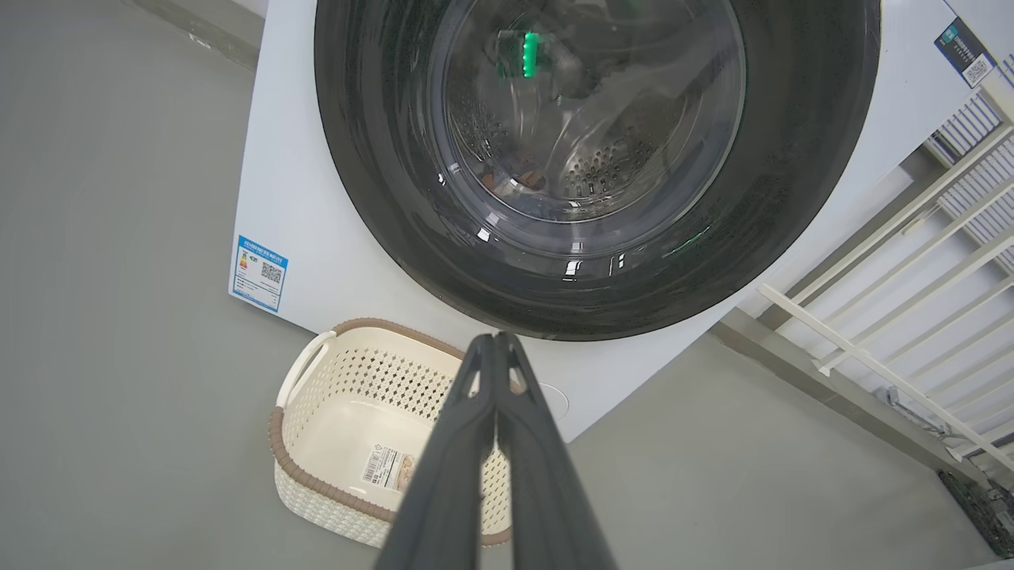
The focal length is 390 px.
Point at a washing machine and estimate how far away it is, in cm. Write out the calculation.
Location: (543, 169)
Endpoints: (236, 219), (835, 219)
Size in pixels = 835 - 236 = 599 px
Real size ≈ 68.6 cm
Distance from the camera = focal length · real size / size in pixels = 390 · 68.6 / 599 = 44.7 cm
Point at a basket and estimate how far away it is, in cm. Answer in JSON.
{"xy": [371, 373], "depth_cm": 54.1}
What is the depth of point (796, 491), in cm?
95.3
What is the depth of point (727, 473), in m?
0.871
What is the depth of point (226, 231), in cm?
63.9
